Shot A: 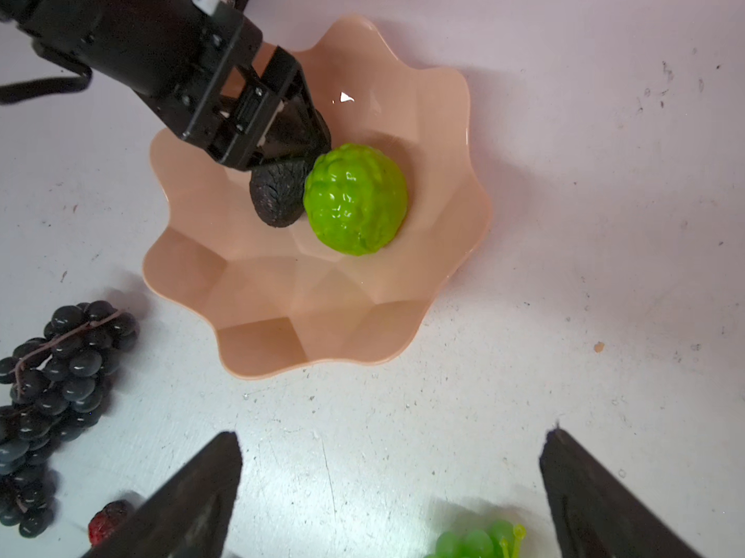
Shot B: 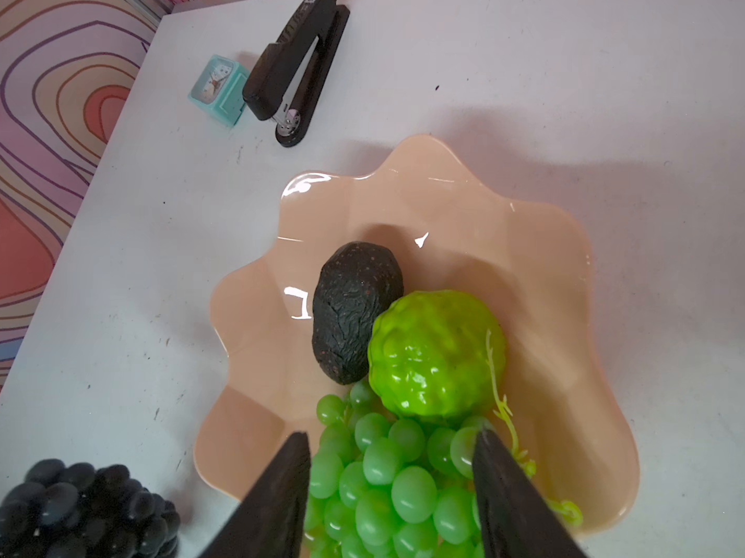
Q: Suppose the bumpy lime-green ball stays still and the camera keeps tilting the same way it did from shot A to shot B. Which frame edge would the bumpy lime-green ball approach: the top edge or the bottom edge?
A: The bottom edge
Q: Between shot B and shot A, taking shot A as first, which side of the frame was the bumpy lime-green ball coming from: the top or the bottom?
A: The top
